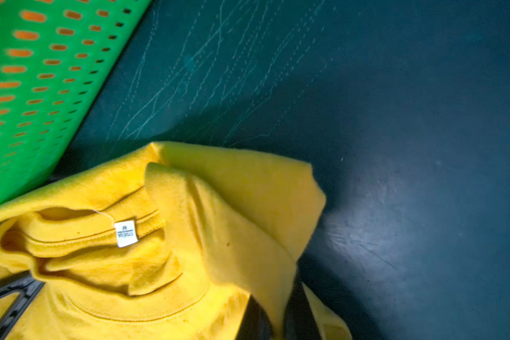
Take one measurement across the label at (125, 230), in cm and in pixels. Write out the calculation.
Actual size ≈ 1.7 cm
Edges: (123, 221), (128, 244)
Size in the image = √((128 − 123)² + (244 − 221)²) = 24 px
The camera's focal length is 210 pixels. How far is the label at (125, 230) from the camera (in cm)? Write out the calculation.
Depth = focal length × actual size / size in the image = 210 × 1.7 / 24 = 14.9 cm
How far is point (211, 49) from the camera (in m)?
0.12
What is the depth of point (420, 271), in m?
0.12
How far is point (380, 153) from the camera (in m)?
0.11
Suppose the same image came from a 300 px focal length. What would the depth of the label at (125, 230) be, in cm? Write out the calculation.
Depth = focal length × actual size / size in the image = 300 × 1.7 / 24 = 21.2 cm
